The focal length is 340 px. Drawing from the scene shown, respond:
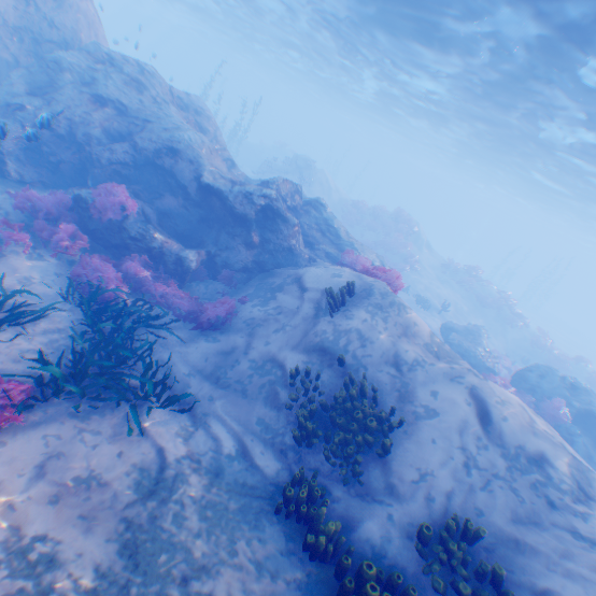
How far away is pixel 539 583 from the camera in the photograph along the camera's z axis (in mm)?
5199

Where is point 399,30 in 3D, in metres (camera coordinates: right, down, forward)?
(5.21, -13.75, 16.93)

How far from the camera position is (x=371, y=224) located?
30413 mm

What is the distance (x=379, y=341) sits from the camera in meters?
8.78

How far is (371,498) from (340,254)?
29.3 ft

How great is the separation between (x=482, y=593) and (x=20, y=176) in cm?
1480

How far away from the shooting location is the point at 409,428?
7.33 m

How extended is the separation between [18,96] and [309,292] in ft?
39.3

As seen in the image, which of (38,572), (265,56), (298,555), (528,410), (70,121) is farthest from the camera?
(265,56)

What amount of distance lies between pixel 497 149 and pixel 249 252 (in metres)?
28.5

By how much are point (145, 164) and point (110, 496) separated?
1061 cm

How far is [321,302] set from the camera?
9.89 metres

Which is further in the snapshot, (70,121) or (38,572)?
(70,121)

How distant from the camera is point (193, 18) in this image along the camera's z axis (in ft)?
142

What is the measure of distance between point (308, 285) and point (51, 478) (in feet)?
23.9

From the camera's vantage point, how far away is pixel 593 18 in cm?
987

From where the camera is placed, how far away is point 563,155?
22.7 m

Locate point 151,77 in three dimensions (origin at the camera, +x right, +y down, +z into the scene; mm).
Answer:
(-6238, -9362, 14106)

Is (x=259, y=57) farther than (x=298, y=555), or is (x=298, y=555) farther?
(x=259, y=57)

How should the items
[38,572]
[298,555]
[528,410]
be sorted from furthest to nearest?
[528,410] → [298,555] → [38,572]

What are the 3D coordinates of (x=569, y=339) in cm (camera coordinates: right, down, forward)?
(3312, 493, 4236)

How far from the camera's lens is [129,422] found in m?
6.61

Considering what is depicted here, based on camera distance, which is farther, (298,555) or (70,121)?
(70,121)
